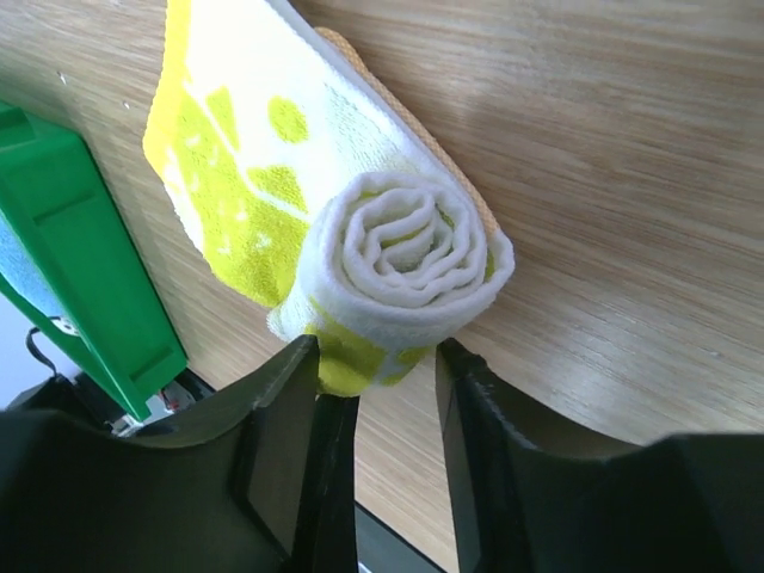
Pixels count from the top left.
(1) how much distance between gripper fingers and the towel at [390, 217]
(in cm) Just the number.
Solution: 5
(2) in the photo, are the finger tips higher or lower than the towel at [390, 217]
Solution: lower
